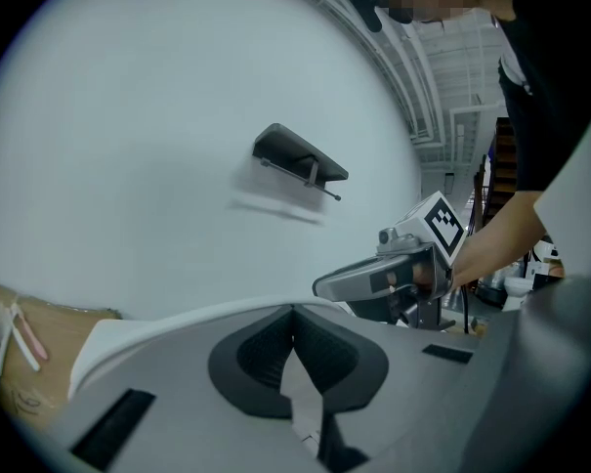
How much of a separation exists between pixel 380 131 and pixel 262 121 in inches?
37.24

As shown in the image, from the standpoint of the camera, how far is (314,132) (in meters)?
0.442

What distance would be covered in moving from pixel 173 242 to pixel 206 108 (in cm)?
30.8

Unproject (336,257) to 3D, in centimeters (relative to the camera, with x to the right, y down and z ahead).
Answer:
(17.0, 8.8, 59.8)

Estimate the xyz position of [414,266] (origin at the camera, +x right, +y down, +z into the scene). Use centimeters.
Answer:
(12.8, 3.3, 13.3)

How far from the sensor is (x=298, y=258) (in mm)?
465

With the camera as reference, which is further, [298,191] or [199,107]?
[298,191]

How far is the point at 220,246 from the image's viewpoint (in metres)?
0.311

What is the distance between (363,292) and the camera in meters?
0.137

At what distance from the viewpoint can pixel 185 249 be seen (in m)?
0.262

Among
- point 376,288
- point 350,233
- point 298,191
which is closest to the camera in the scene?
point 376,288

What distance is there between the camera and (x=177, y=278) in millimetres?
255

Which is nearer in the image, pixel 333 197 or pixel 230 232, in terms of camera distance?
pixel 230 232

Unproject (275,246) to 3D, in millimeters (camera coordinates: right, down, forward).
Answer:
(-54, 29, 407)

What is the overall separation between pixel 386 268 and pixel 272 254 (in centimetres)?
31.1

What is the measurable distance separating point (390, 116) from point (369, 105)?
1.719 ft

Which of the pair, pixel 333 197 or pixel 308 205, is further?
pixel 333 197

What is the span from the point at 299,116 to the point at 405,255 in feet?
1.623

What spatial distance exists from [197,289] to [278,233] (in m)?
0.249

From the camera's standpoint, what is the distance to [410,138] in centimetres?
160.5

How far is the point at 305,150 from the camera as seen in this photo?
32.0 cm

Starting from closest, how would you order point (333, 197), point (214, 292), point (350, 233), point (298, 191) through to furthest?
point (214, 292) < point (298, 191) < point (333, 197) < point (350, 233)

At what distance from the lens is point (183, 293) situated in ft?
0.866
